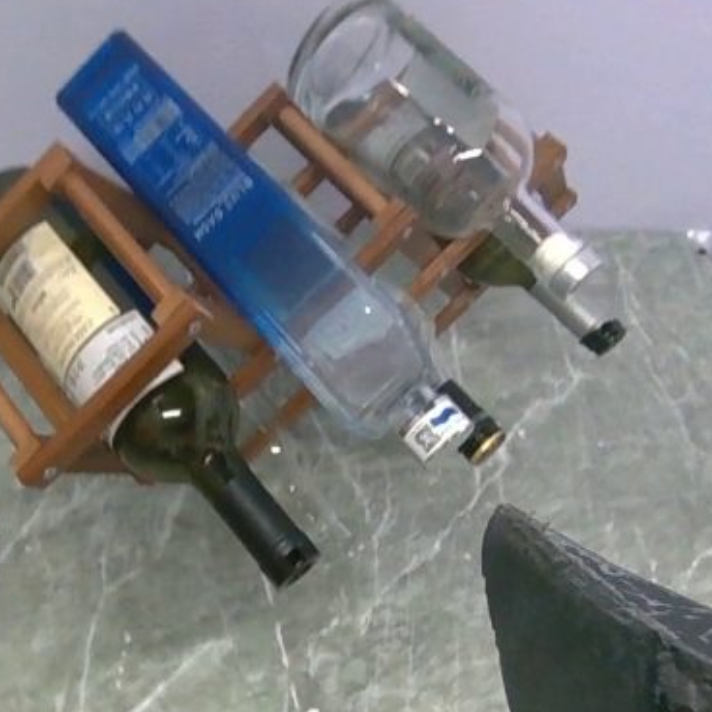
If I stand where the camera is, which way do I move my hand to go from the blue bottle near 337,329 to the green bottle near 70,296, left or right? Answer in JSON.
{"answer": "left"}
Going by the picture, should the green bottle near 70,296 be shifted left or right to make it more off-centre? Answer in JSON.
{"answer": "left"}
